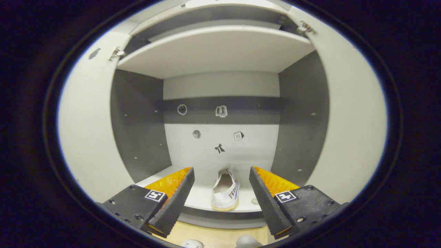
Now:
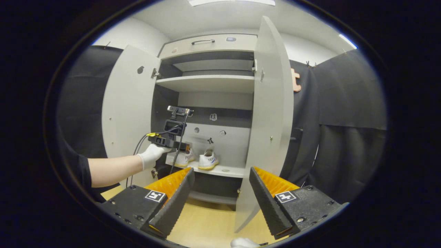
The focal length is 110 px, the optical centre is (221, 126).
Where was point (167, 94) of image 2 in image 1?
[142, 84]
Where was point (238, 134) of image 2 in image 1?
[263, 135]
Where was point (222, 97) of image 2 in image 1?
[232, 79]
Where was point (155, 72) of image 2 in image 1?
[117, 51]
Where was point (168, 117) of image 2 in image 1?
[148, 118]
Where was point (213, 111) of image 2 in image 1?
[221, 103]
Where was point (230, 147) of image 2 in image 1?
[251, 156]
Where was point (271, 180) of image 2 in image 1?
on the gripper
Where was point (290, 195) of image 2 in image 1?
on the gripper
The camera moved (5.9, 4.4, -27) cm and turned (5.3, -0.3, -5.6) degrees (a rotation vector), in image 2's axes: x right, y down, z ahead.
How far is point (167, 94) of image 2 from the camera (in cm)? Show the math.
Same point in image 1: (142, 84)
Lens distortion: too large to triangulate
Depth by eye ≈ 57.9 cm
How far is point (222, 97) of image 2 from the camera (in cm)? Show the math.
Same point in image 1: (232, 79)
Lens distortion: too large to triangulate
Depth by eye ≈ 68.3 cm
